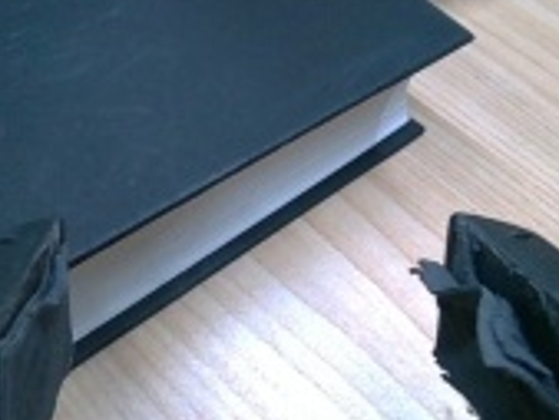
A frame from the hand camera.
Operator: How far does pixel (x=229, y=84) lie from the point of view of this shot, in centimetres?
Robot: 15.6 centimetres
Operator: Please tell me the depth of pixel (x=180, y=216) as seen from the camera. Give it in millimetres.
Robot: 149 millimetres
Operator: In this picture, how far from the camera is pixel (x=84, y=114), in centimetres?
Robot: 14.2 centimetres
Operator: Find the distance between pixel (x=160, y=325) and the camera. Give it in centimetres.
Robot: 15.9 centimetres
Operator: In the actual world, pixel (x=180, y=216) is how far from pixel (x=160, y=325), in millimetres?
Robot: 27 millimetres
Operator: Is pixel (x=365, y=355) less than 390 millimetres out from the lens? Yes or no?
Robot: yes
